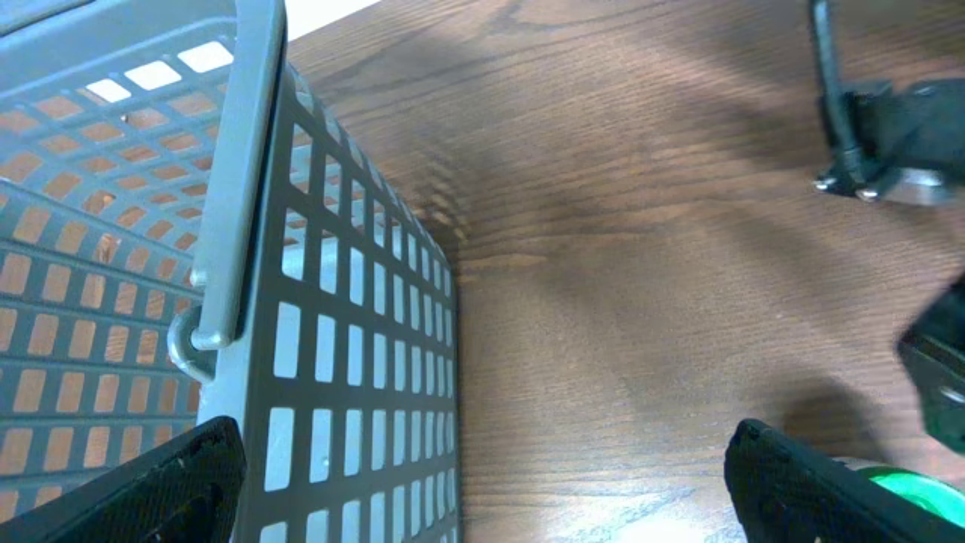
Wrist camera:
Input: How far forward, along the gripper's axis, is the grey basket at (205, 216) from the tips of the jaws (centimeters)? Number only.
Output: 5.7
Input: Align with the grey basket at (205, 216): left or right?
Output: left
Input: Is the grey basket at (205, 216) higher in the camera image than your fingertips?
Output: yes
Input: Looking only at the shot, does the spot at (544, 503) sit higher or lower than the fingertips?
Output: lower
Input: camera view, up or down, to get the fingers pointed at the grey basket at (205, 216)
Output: up
